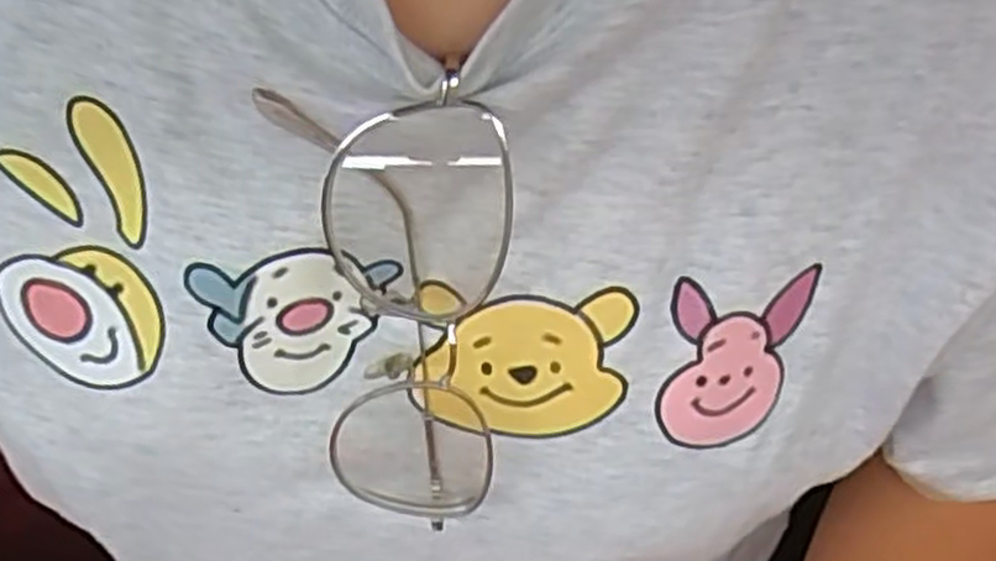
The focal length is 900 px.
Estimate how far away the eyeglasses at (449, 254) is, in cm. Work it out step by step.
Endpoints: (375, 116), (462, 517)
Physical size ≈ 10.7 cm
Size in pixels = √((462 - 375)² + (517 - 116)²) = 410 px
Depth = focal length × physical size / size in pixels = 900 × 10.7 / 410 = 23.5 cm
